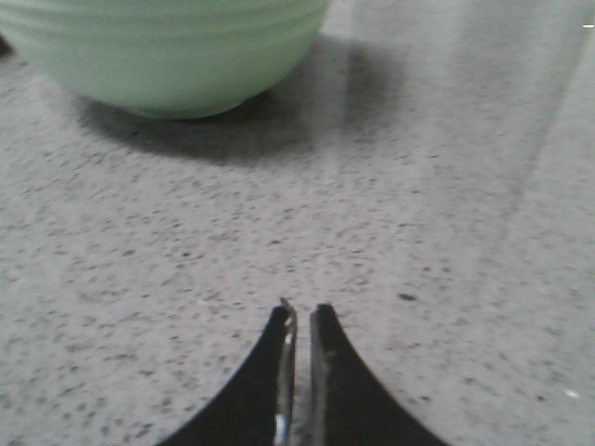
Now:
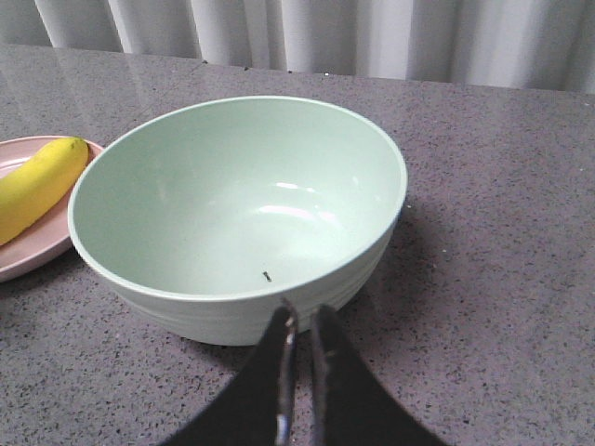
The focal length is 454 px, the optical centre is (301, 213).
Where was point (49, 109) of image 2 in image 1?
out of view
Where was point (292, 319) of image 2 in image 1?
on the gripper
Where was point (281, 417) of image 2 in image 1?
on the gripper
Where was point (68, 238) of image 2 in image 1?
out of view
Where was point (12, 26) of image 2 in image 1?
out of view
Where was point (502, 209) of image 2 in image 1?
[459, 53]
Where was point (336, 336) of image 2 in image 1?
on the gripper
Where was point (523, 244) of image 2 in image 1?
[480, 76]
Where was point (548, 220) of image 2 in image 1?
[506, 62]
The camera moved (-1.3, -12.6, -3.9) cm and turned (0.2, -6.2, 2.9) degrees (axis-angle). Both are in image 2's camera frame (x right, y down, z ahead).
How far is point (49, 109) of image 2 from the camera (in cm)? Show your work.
Same point in image 1: out of view, so can't triangulate
Estimated depth ≈ 58.0 cm
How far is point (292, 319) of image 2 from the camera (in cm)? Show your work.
Same point in image 1: it moves with the camera, so can't triangulate
Estimated depth ≈ 10.4 cm
